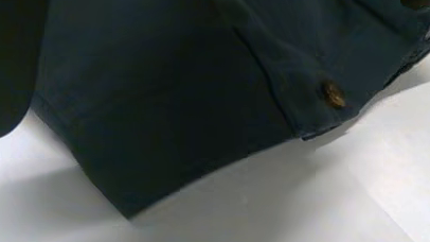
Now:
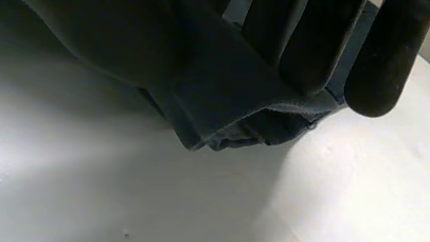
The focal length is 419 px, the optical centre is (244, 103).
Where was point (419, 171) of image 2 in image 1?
out of view
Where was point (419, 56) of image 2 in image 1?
out of view
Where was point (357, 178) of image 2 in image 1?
out of view
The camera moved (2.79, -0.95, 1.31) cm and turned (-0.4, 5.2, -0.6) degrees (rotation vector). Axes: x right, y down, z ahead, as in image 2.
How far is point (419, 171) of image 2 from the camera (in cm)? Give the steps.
Match in image 1: out of view, so can't triangulate
Depth ≈ 33.1 cm
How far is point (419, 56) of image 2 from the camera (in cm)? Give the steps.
Match in image 1: out of view, so can't triangulate
Depth ≈ 67.5 cm
